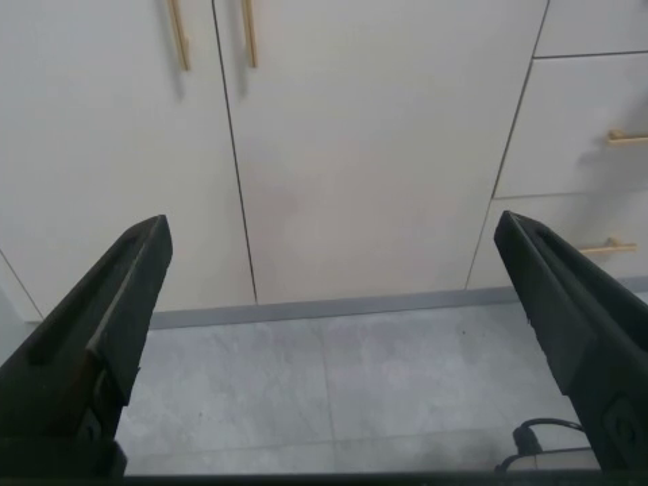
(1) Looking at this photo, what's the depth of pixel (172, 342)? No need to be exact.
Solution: About 88cm from the camera.
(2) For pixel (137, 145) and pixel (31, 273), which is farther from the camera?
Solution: Pixel (31, 273) is farther.
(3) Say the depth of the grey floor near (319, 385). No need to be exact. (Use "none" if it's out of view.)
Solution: About 81cm from the camera.
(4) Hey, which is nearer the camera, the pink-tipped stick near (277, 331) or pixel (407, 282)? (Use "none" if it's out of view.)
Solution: none
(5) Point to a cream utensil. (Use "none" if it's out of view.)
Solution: none
